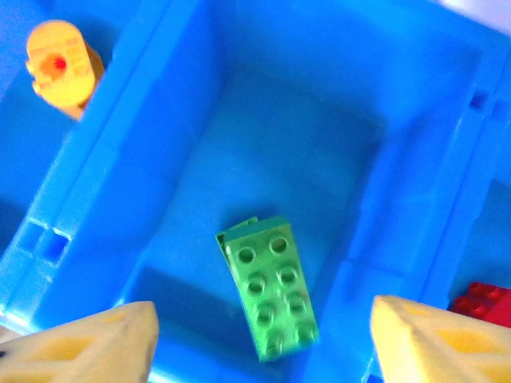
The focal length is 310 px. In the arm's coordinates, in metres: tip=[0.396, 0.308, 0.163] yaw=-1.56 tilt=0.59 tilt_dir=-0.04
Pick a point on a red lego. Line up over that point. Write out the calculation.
Red lego: at (483, 303)
Going straight down, the gripper lands at: (256, 269)
Offset right in the picture ≈ 0.159 m
Offset up in the picture ≈ -0.027 m
Picture right, in the arm's axes = (cos(yaw), sin(yaw)) = (cos(-1.56), sin(-1.56)) = (0.011, -1.000)
Picture up, in the arm's axes = (-sin(yaw), cos(yaw)) = (1.000, 0.011)
Move = offset right · picture right + offset up · picture up = 0.159 · (0.011, -1.000) + (-0.027) · (1.000, 0.011) = (-0.025, -0.159) m
New position = tip + move = (0.396, 0.308) + (-0.025, -0.159) = (0.371, 0.149) m
Length of the move = √((-0.025)² + (-0.159)²) = 0.161 m
Lined up before moving (within 0.02 m)? 0.161 ≥ 0.02, so no
